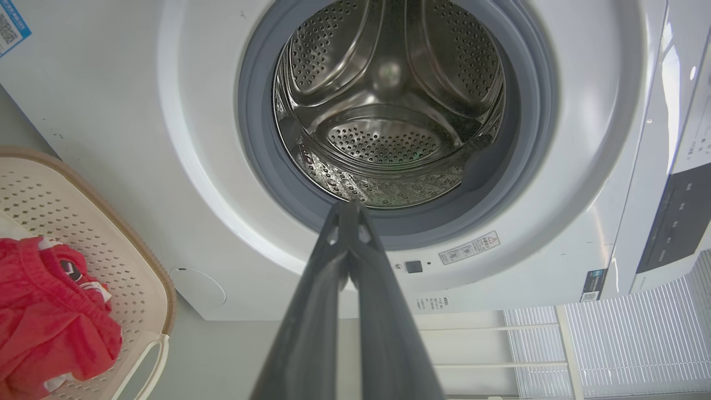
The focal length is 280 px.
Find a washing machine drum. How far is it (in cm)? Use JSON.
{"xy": [393, 123], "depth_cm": 70.1}
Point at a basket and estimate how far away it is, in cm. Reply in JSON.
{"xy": [53, 204], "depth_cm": 32.0}
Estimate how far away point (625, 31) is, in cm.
21.7
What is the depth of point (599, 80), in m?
0.248
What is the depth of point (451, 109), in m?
0.658
